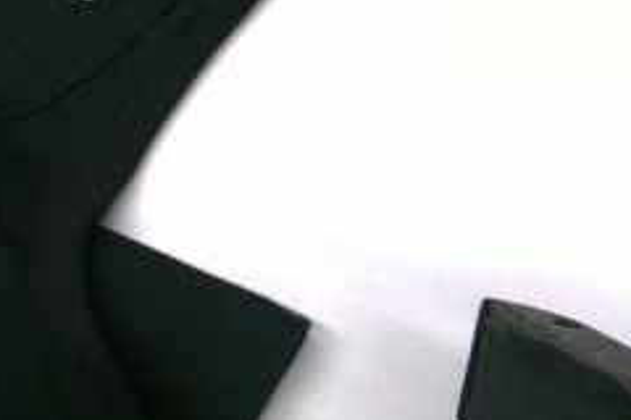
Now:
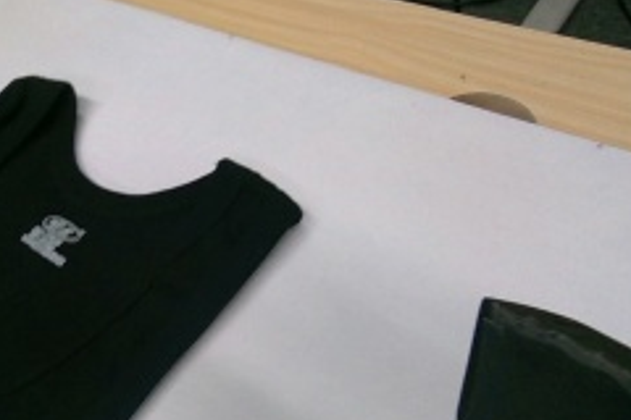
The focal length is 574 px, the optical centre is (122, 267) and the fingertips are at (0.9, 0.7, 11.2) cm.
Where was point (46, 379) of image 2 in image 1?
[87, 84]
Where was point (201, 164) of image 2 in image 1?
out of view
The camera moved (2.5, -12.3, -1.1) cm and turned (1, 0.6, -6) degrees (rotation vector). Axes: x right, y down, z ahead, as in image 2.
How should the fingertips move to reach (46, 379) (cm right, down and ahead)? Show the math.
Same point in image 1: (87, 84)
Lens distortion: small
With the camera's turn undone = (87, 84) rotated by (-1, -0.6, 6) degrees = (100, 92)
Parallax in y = 92 - 379 = -287 px
Pixels from centre = 92 - 267 = -175 px
Depth = (focal length * move down - pixels from centre * move ahead) / parallax = (574 * (-12.3) - (-175) * (-1.1)) / (-287) = (-7060.2 - 192.5) / (-287) = -7252.7 / (-287) = 25.3 cm
Right of the camera = (x - centre x) * depth / focal length = (46 - 122) * 25.3 / 574 = -3.3 cm
Down from the camera = (y - centre y) * depth / focal length = (379 - 267) * 25.3 / 574 = 4.9 cm
Offset = (right, down, depth) - fingertips = (-3.3, 4.9, 25.3) - (0.9, 0.7, 11.2) = (-4.2, 4.2, 14.1) cm
Is that point where the fingertips would close? no
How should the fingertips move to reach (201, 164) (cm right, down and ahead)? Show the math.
Same point in image 1: out of view, so can't triangulate
Depth: about 30.3 cm
Right of the camera = (x - centre x) * depth / focal length = (201 - 122) * 30.3 / 574 = 4.2 cm
Down from the camera = (y - centre y) * depth / focal length = (164 - 267) * 30.3 / 574 = -5.4 cm
Offset = (right, down, depth) - fingertips = (4.2, -5.4, 30.3) - (0.9, 0.7, 11.2) = (3.3, -6.1, 19.1) cm
Is that point where the fingertips would close? no
